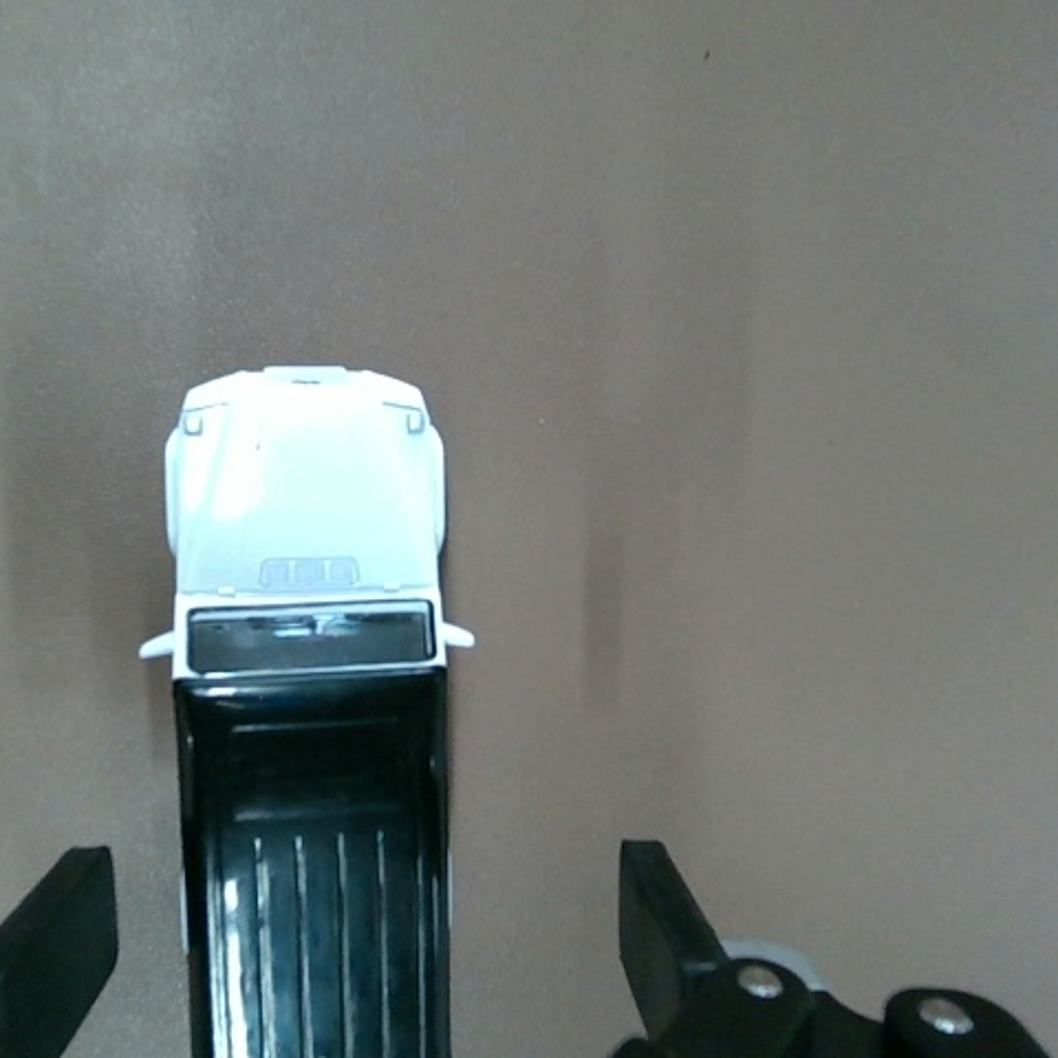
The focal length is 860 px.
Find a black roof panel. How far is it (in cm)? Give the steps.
Location: (314, 847)
Opposite edges: (188, 866), (443, 863)
Apparent size = sqrt((443 - 188)^2 + (866 - 863)^2) = 255 px
True size ≈ 4.1 cm
Depth = focal length * true size / apparent size = 860 * 4.1 / 255 = 13.8 cm
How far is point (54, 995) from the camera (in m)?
0.126
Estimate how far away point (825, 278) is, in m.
0.192
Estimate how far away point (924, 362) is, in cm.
19.7
